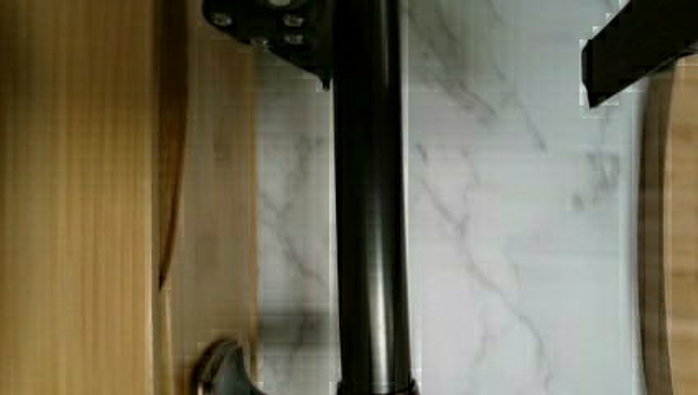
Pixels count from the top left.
Q: The surface at (x=290, y=201) from the surface at (x=575, y=306), distance?
A. 14 centimeters
B. 26 centimeters
A: A
Q: Is it the surface at (x=158, y=142) or the surface at (x=456, y=101) that's closer to the camera?
A. the surface at (x=456, y=101)
B. the surface at (x=158, y=142)
A: B
Q: how far the surface at (x=158, y=142) from the surface at (x=5, y=32)
A. 4 centimeters
B. 6 centimeters
A: A
Q: how far away is the surface at (x=290, y=201) from the camera in this shot
A. 63 centimeters
B. 24 centimeters
C. 15 centimeters
D. 39 centimeters
A: B
Q: Say the depth of the surface at (x=430, y=35).
A. 15 centimeters
B. 24 centimeters
A: B
Q: In this photo, does the surface at (x=575, y=306) lie less than 10 centimeters from the point the shot was taken from?
A. Yes
B. No
A: B
